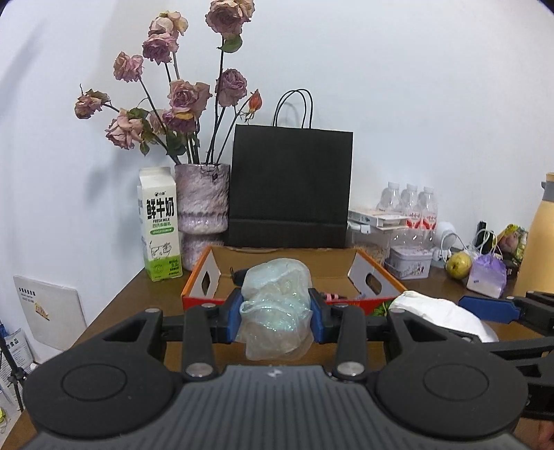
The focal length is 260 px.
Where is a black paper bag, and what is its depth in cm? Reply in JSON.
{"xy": [289, 189], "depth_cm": 52.8}
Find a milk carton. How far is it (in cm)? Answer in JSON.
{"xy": [156, 191], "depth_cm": 45.9}
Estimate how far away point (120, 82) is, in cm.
53.2
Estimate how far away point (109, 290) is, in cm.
67.2
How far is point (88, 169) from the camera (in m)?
0.584
